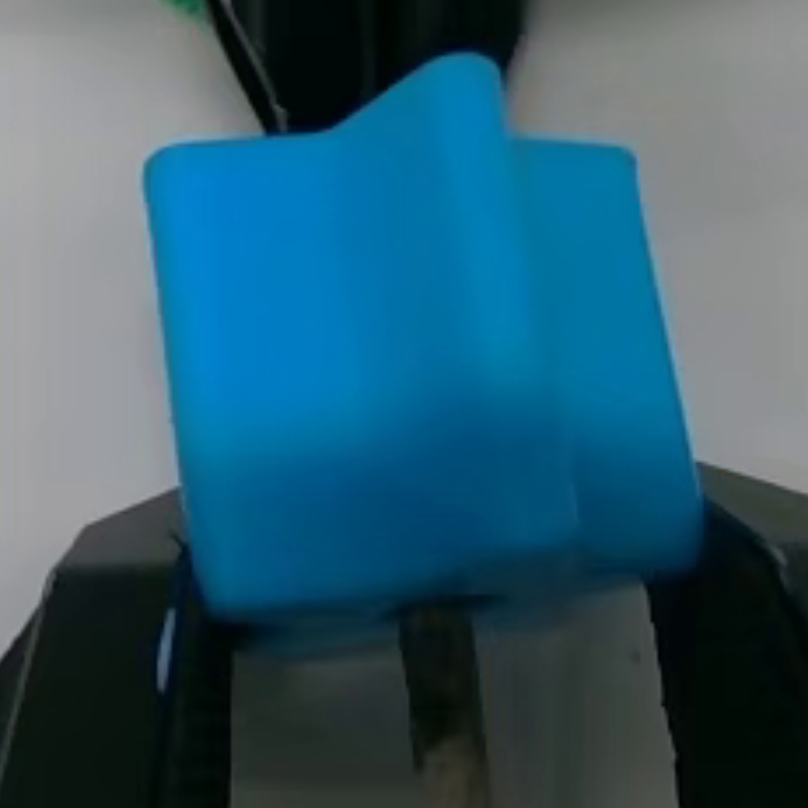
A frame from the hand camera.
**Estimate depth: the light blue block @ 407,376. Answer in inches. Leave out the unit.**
3.0

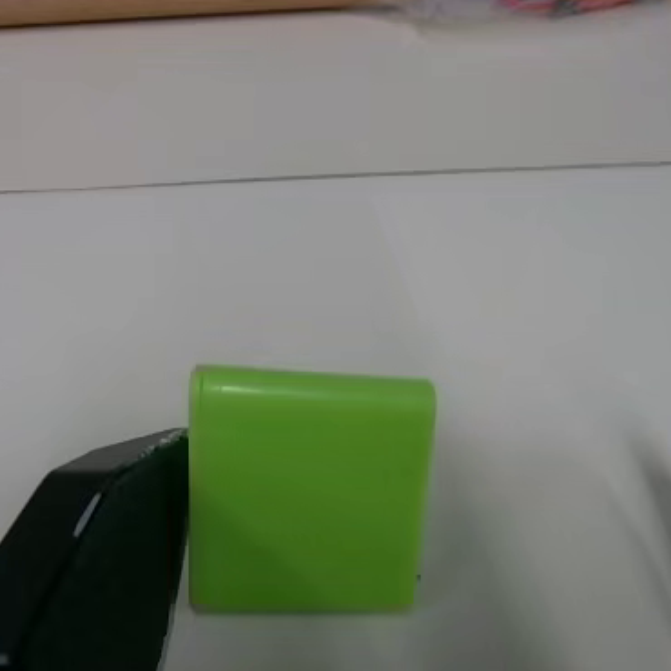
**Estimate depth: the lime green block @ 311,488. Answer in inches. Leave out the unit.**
3.6

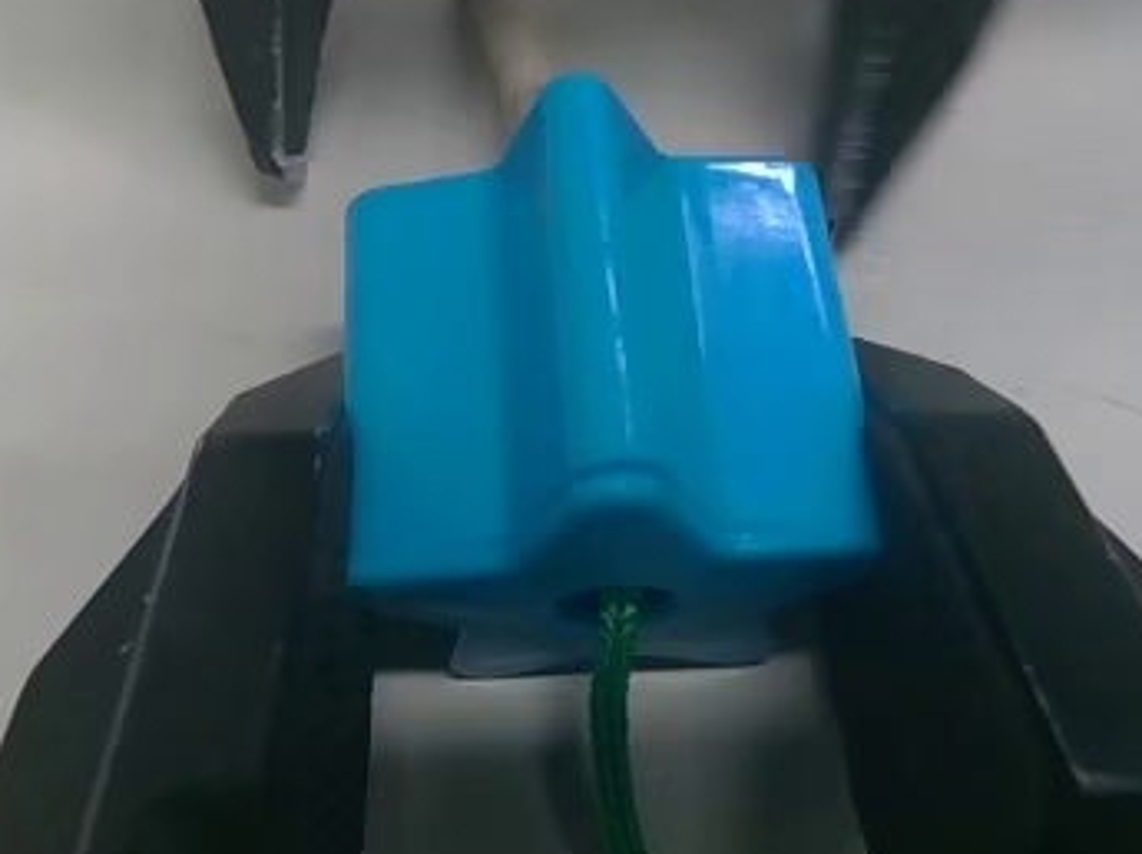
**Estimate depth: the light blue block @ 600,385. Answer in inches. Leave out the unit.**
2.8

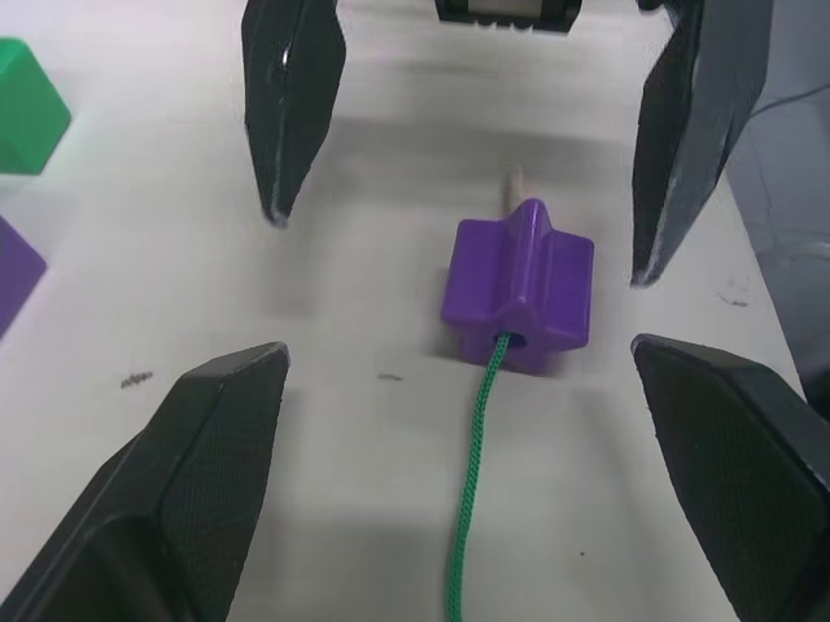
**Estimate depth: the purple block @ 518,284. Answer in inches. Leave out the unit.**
4.1

